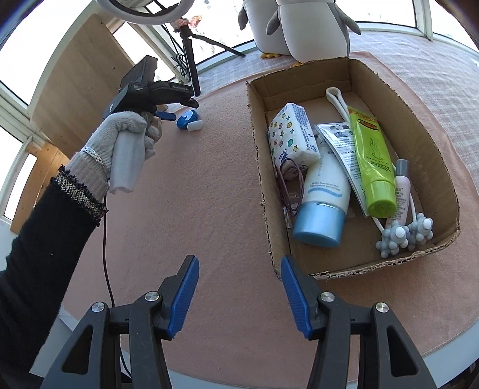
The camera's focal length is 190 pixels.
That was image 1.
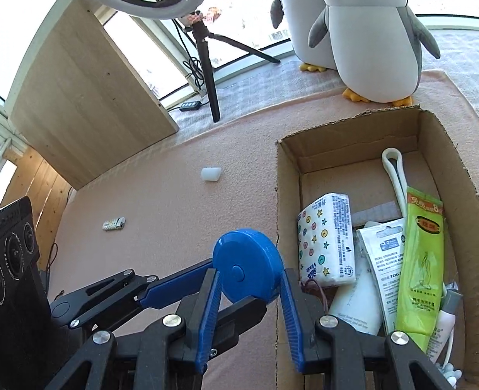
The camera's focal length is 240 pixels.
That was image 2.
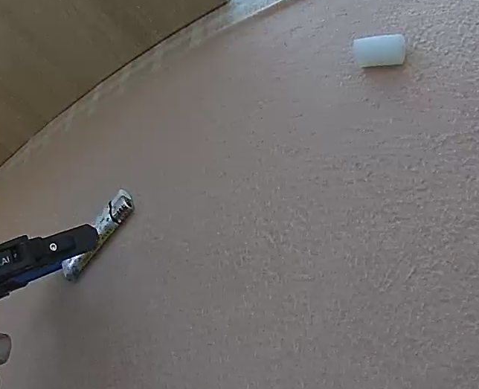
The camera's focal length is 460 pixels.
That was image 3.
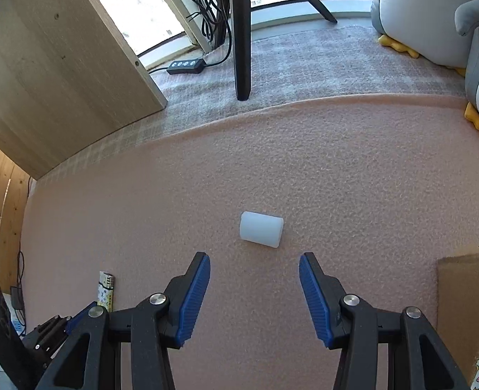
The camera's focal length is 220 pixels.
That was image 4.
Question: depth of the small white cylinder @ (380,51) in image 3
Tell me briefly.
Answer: Close to 10.1 inches.

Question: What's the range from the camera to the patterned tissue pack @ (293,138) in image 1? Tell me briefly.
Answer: It's 7.1 inches away.

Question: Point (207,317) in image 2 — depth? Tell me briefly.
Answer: 3.2 inches, roughly.

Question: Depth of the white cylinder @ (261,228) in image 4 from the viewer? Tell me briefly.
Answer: Its depth is about 6.1 inches.

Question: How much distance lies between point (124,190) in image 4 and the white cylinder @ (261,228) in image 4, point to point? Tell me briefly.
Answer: Straight line: 7.1 inches.

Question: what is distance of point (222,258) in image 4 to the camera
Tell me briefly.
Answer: The depth is 6.6 inches.

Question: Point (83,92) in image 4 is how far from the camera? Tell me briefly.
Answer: Its depth is about 8.9 inches.

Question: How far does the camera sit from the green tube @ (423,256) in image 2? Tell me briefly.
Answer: 5.7 inches or so.

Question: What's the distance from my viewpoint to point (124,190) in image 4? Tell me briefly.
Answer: Approximately 9.4 inches.

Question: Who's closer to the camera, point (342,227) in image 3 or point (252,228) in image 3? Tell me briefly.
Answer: Closer: point (342,227) in image 3

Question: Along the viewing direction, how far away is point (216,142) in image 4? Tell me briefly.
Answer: 8.2 inches, roughly.

